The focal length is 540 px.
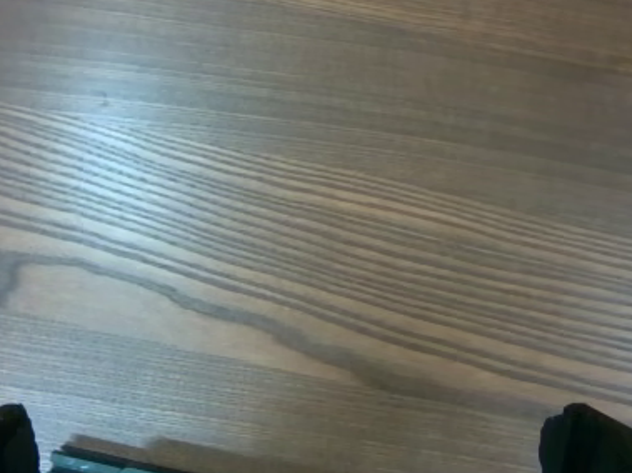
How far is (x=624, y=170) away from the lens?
1.321ft

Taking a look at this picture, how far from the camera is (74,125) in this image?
40.8 centimetres

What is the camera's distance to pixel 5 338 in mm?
390

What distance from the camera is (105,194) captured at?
0.40 metres

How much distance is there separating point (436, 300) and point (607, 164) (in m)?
0.16

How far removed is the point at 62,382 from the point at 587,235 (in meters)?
0.40

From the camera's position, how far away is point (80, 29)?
1.367 ft

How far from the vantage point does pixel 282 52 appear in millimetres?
413

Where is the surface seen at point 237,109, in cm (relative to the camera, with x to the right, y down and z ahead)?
(-6.0, -9.6, 40.9)

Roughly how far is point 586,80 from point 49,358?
1.473 ft

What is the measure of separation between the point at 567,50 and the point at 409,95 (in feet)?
0.41

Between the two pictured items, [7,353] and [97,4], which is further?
[97,4]

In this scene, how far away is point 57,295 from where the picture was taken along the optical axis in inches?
15.50

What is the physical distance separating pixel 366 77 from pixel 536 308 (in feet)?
0.69

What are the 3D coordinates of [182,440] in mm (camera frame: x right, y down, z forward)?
(-96, 147, 383)

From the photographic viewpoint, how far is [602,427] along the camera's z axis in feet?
0.28

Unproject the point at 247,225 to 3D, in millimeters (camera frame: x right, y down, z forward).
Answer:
(-51, -8, 399)

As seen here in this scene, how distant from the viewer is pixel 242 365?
38.8cm

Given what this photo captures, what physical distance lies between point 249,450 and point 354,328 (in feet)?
0.38

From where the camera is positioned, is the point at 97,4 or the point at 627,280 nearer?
the point at 627,280
